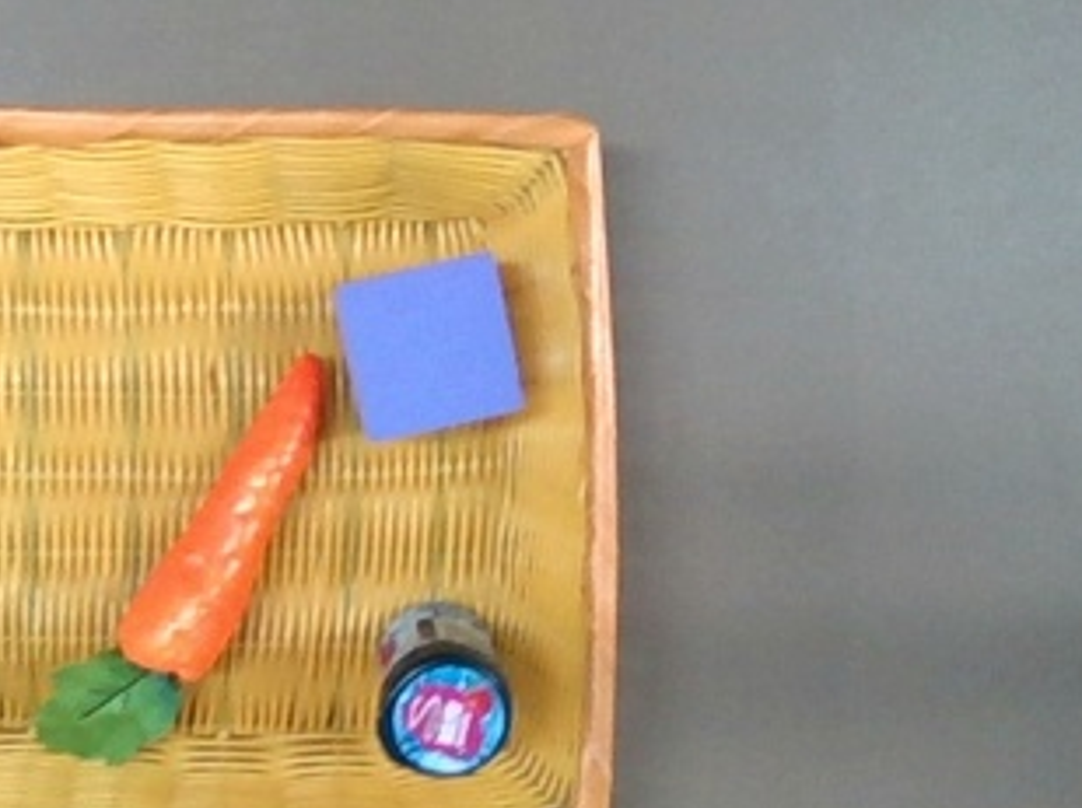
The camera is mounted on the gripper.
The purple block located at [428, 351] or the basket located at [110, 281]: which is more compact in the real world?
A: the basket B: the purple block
B: the purple block
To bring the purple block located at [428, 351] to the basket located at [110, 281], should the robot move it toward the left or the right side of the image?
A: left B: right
A: left
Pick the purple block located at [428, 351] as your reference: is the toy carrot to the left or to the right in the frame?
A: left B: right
A: left
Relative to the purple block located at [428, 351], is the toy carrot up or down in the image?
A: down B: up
A: down
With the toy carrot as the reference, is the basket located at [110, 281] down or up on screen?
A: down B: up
B: up
